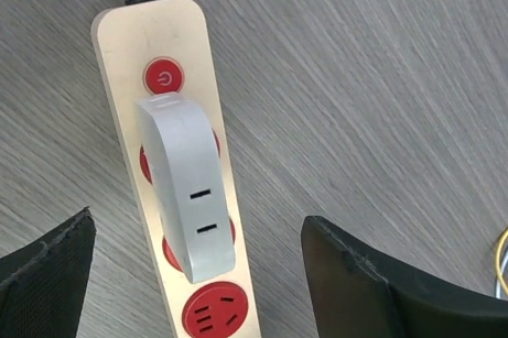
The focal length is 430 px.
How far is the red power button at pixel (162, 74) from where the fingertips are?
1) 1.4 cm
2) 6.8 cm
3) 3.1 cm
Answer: 2
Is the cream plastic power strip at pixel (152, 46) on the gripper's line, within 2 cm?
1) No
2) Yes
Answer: 1
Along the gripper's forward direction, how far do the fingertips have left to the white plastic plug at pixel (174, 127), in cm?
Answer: 1.6 cm
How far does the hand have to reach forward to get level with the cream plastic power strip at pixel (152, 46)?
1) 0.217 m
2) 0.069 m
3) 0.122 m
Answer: 2
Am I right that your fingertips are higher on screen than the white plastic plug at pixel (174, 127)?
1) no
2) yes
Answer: 1
